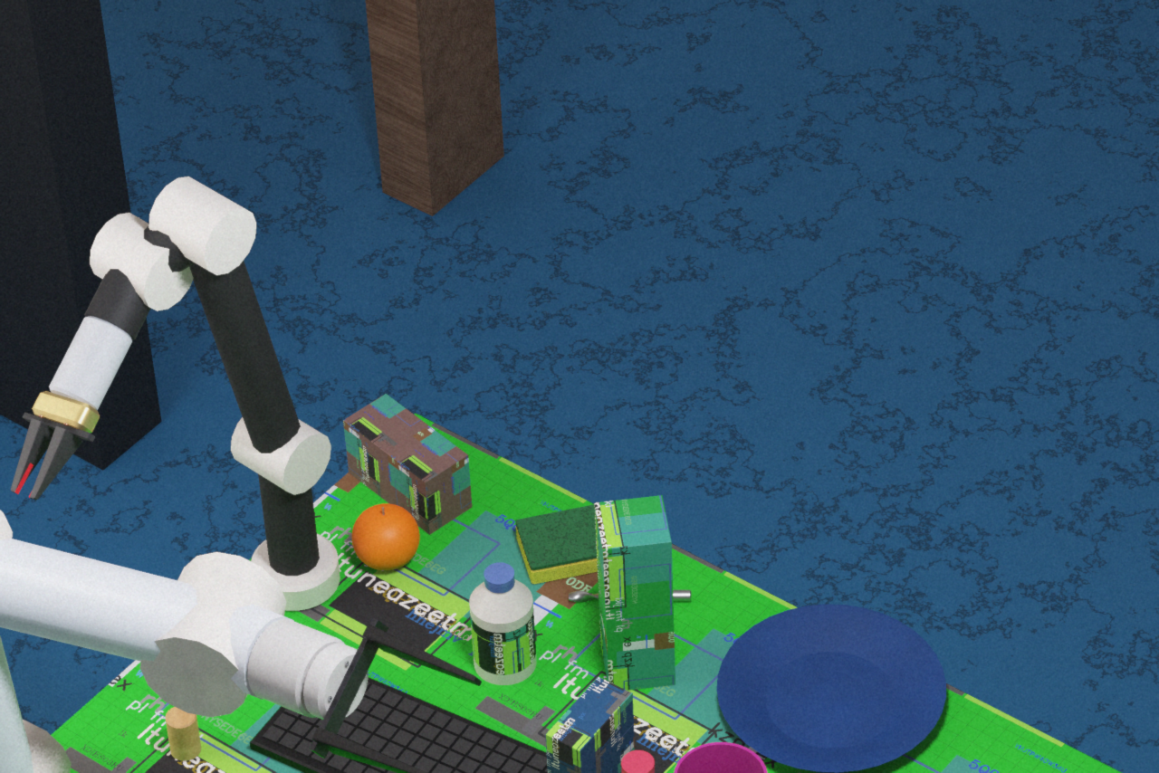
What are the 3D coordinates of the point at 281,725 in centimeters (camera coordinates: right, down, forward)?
(-29.3, 33.3, 387.3)

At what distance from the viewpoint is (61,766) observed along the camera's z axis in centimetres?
364.5

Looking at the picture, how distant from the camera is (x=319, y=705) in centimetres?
343.6

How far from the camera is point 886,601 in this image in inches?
197.16

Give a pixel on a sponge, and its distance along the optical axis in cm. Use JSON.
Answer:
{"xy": [559, 544], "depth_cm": 403.1}

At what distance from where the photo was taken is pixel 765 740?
383.8 centimetres

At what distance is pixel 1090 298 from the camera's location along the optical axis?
5.420 m

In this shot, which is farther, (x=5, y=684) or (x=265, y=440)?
(x=265, y=440)

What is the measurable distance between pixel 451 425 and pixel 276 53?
86.9cm

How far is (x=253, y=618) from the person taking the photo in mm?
3490

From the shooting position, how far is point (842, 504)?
5.140 m

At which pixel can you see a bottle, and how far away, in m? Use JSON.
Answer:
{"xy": [502, 627], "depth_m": 3.869}

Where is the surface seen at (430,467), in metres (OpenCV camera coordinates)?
(-0.153, 0.083, 4.048)

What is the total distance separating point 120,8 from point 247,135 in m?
0.379

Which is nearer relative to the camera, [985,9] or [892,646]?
[892,646]

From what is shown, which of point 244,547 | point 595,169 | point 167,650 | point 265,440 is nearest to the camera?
point 167,650

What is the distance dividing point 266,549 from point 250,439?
178mm

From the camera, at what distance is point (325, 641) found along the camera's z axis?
136.13 inches

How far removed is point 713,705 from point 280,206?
6.254 ft
